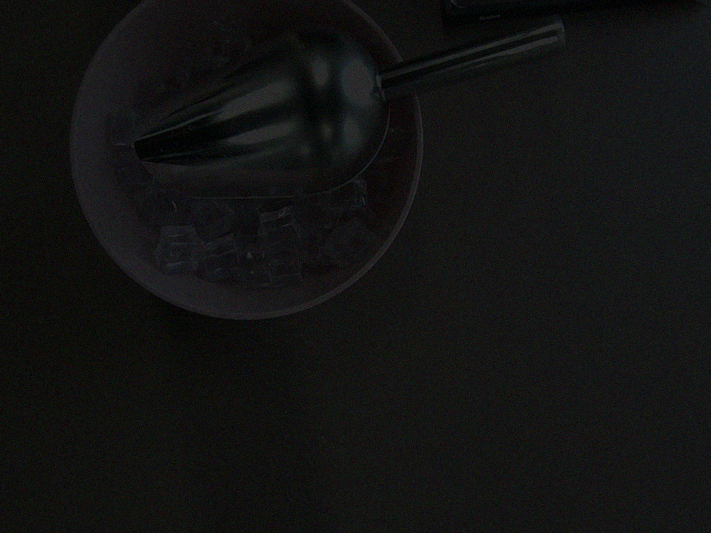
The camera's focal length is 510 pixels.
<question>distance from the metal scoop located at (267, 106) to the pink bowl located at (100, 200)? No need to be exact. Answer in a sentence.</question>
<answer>Measured in 3D, the distance from the metal scoop located at (267, 106) to the pink bowl located at (100, 200) is 12cm.</answer>
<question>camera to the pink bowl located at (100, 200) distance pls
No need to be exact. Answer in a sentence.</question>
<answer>The camera sees the pink bowl located at (100, 200) at a depth of 30cm.</answer>
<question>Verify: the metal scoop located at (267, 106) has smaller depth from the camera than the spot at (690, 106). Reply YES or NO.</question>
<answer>YES</answer>
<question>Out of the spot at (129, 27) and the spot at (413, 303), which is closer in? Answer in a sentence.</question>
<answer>Comparing the spot at (129, 27) with the spot at (413, 303), the nearer to the camera is the spot at (129, 27).</answer>
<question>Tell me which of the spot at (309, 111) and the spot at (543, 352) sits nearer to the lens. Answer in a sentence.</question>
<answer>In the comparison between the spot at (309, 111) and the spot at (543, 352), the closer to the camera is the spot at (309, 111).</answer>
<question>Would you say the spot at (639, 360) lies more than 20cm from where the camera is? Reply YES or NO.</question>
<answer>YES</answer>
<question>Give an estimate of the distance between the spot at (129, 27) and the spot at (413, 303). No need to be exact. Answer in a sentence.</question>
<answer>The direct distance between the spot at (129, 27) and the spot at (413, 303) works out to 25cm.</answer>
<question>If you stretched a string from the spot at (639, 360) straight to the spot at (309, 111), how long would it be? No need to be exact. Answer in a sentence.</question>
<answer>A string stretched from the spot at (639, 360) to the spot at (309, 111) would measure 30cm.</answer>
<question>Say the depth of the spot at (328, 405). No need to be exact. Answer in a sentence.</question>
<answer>The depth of the spot at (328, 405) is 38cm.</answer>
